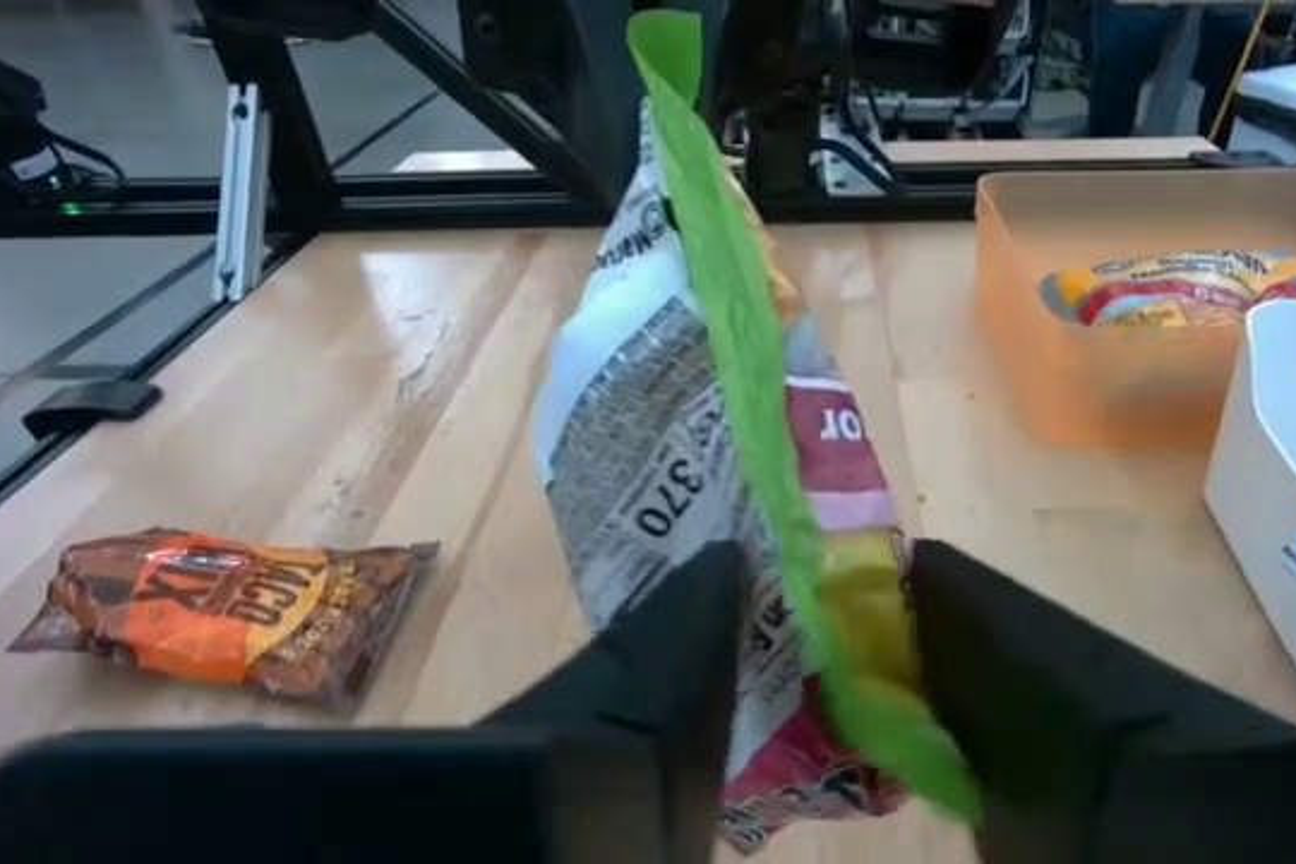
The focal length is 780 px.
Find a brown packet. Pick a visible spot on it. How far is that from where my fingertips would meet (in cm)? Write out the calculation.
Where the fingertips would meet: pixel (824, 567), depth: about 10.9 cm
Brown packet: pixel (202, 608), depth: about 27.1 cm
Forward = object depth - fingertip depth = 27.1 - 10.9 = 16.2 cm
Right of the fingertips: about -20.3 cm
Down from the fingertips: about 4.3 cm
Straight-line distance = sqrt(forward^2 + right^2 + down^2) = sqrt(16.2^2 + (-20.3)^2 + 4.3^2) = 26.3 cm
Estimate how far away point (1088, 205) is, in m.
0.466
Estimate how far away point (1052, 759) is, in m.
0.066
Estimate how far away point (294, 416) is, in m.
0.402
